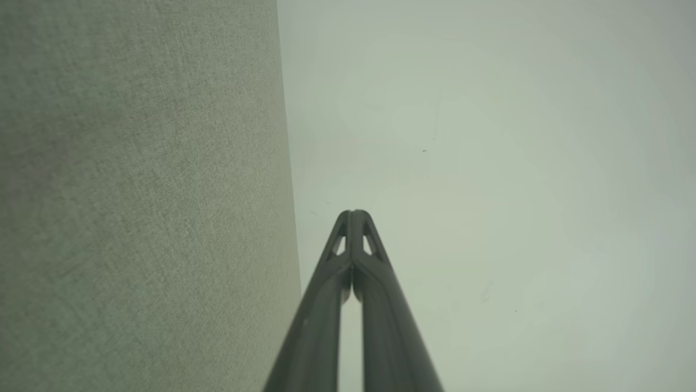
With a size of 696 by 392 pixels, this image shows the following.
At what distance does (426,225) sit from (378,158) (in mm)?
185

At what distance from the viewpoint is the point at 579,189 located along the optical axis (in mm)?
544

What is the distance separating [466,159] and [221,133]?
0.50 metres

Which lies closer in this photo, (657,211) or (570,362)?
(657,211)

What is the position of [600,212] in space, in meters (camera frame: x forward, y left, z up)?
(0.556, -0.511, -0.034)

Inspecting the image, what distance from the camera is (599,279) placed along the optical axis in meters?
0.62

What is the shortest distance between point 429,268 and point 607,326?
0.48m

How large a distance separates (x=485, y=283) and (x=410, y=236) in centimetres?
21.8

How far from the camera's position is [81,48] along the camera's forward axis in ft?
0.30

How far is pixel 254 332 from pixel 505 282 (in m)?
0.60

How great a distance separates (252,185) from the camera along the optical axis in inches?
9.21

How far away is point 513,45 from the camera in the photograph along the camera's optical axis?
1.507 ft

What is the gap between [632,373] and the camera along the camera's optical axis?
2.347 ft

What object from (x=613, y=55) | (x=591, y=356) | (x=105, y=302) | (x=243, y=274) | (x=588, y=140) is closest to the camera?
(x=105, y=302)

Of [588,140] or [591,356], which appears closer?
[588,140]

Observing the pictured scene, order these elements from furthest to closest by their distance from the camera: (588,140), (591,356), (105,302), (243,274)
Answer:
1. (591,356)
2. (588,140)
3. (243,274)
4. (105,302)

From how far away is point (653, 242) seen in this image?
567 millimetres

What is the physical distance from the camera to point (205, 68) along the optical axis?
6.09 inches

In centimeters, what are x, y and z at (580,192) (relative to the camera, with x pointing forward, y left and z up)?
(54.7, -46.1, 0.6)

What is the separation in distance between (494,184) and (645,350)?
25.17 inches

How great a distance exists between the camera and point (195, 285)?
173mm

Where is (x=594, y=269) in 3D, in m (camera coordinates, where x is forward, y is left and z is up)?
(0.614, -0.549, -0.164)

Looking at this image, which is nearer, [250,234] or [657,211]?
[250,234]
